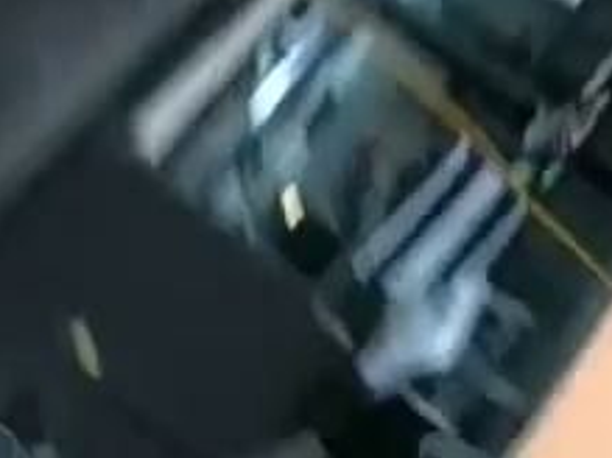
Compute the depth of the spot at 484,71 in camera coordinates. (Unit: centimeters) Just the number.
338.0
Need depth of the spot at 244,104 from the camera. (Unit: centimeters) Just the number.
304.0
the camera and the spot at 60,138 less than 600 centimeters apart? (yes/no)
yes
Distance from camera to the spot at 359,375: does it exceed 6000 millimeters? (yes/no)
no
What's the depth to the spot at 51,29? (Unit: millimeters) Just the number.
2927
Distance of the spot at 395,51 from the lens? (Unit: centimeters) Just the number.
329.8
